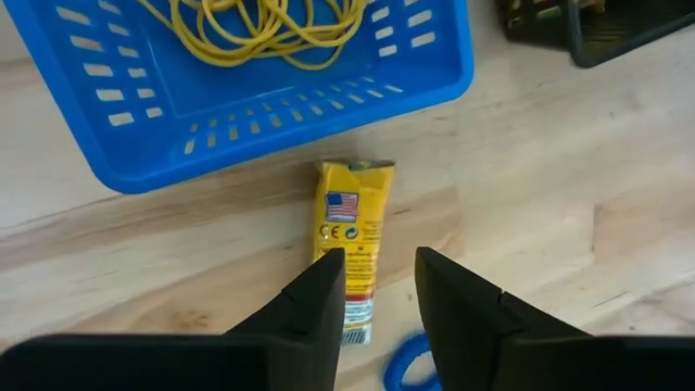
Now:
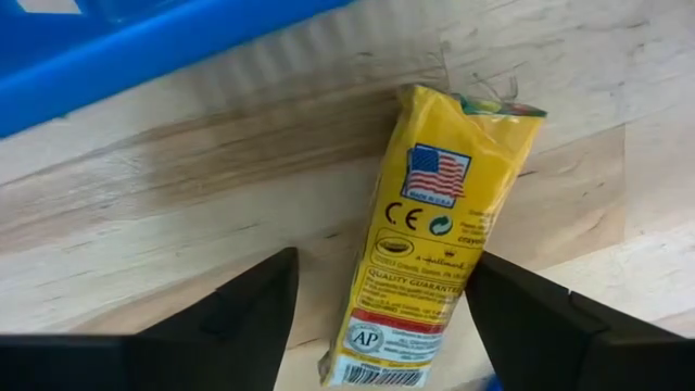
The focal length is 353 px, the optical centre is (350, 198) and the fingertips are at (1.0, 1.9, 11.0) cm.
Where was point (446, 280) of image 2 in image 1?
[363, 264]
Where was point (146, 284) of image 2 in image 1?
[157, 280]
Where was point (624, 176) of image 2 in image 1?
[460, 214]
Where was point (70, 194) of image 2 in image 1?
[117, 216]
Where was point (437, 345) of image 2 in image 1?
[369, 309]
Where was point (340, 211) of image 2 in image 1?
[289, 232]
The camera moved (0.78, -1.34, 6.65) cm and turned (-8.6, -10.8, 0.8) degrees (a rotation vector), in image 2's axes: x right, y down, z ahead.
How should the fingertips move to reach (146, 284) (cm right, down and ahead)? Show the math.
Same point in image 1: (157, 280)
Lens distortion: small
Without the rotation = (157, 280) rotated by (8.6, 10.8, -0.8) degrees = (240, 223)
Parallax in x = 240 - 146 = 94 px
Pixels from centre = 240 - 350 = -110 px
Depth = (focal length * move right - pixels from centre * move ahead) / parallax = (353 * 0.78 - (-110) * 6.65) / 94 = (275.34 - (-731.5)) / 94 = 1006.84 / 94 = 10.7 cm
Right of the camera = (x - centre x) * depth / focal length = (146 - 350) * 10.7 / 353 = -6.2 cm
Down from the camera = (y - centre y) * depth / focal length = (284 - 198) * 10.7 / 353 = 2.6 cm
From the fingertips = (right, down, depth) - fingertips = (-6.2, 2.6, 10.7) - (1.0, 1.9, 11.0) = (-7.2, 0.7, -0.3) cm
Is that point where the fingertips would close? no
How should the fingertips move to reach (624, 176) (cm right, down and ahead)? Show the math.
Same point in image 1: (460, 214)
Lens distortion: small
Without the rotation = (460, 214) rotated by (8.6, 10.8, -0.8) degrees = (539, 158)
Parallax in x = 539 - 624 = -85 px
Pixels from centre = 539 - 350 = 189 px
Depth = (focal length * move right - pixels from centre * move ahead) / parallax = (353 * 0.78 - 189 * 6.65) / (-85) = (275.34 - 1256.85) / (-85) = -981.51 / (-85) = 11.5 cm
Right of the camera ~ 9.1 cm
Down from the camera ~ -0.7 cm
From the fingertips = (right, down, depth) - fingertips = (9.1, -0.7, 11.5) - (1.0, 1.9, 11.0) = (8.1, -2.6, 0.5) cm
Is that point where the fingertips would close? no
